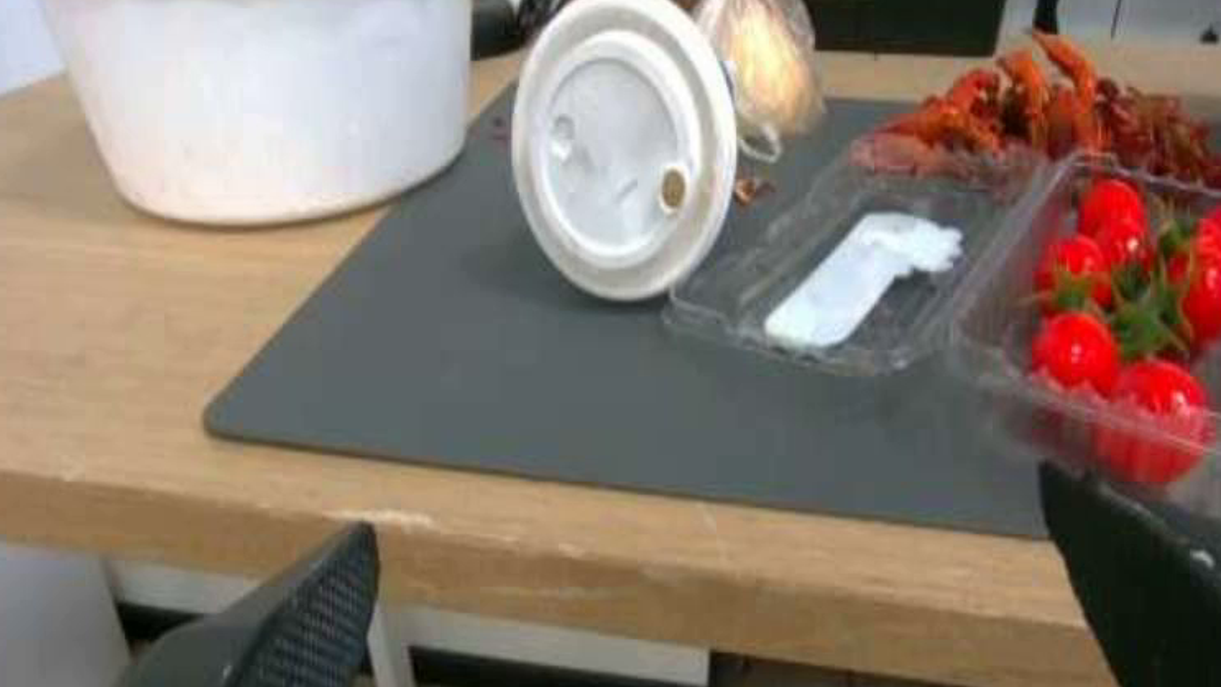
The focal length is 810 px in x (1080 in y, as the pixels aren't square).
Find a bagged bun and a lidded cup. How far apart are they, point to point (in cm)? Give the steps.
Bagged bun: pixel (760, 33), depth ≈ 47.8 cm
Lidded cup: pixel (622, 147), depth ≈ 30.3 cm
Offset in the image plane ≈ 12.8 cm
Depth offset = 47.8 - 30.3 = 17.5 cm
Distance = sqrt(offset in the image plane^2 + depth offset^2) = sqrt(12.8^2 + 17.5^2) = 21.7 cm
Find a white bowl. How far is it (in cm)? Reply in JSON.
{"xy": [262, 46], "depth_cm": 34.7}
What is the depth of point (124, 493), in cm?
25.2
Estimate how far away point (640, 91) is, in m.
0.297
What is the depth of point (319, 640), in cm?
9.9
